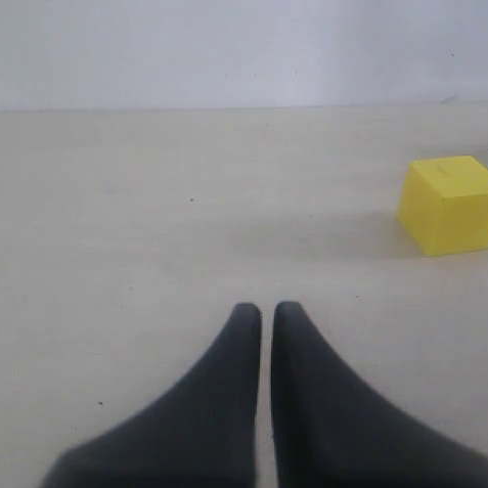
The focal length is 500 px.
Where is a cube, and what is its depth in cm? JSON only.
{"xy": [453, 203], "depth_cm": 39.6}
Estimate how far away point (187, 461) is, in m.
0.053
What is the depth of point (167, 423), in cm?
6.5
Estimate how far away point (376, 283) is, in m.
0.391
